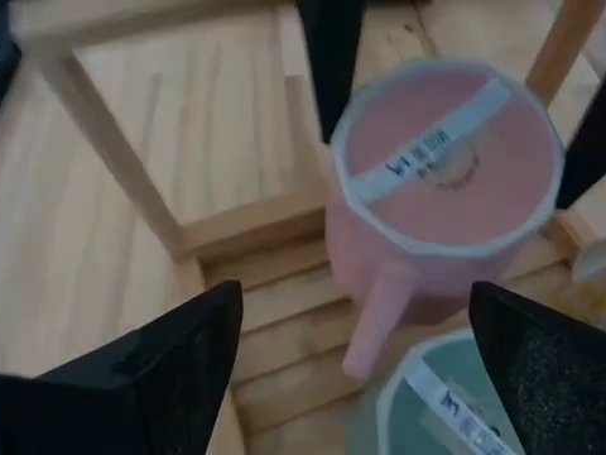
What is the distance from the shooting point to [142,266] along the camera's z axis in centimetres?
27.2

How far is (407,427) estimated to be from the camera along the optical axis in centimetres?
12.3

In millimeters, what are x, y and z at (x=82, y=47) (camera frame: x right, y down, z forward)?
(-76, -62, 146)

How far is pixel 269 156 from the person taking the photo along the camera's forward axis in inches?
12.47

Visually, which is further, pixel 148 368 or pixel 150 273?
pixel 150 273

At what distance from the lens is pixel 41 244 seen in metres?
0.285

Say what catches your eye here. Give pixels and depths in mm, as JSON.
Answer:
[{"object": "green mug", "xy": [463, 405], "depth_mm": 126}, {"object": "pink mug", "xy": [445, 151], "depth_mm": 129}]

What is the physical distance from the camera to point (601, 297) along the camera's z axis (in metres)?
0.149

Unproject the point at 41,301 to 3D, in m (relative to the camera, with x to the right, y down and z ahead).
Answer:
(-0.163, 0.046, 0.262)

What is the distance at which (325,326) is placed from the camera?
24.1cm

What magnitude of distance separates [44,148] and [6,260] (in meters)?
0.100

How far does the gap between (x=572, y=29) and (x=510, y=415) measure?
0.211 meters

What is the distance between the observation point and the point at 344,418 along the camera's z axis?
8.34 inches

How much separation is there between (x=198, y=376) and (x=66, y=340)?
211mm

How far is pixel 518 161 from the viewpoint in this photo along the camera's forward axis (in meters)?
0.122

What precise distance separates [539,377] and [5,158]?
0.383 meters

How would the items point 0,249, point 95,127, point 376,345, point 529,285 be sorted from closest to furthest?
point 376,345 < point 95,127 < point 529,285 < point 0,249

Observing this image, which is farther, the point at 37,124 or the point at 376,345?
the point at 37,124
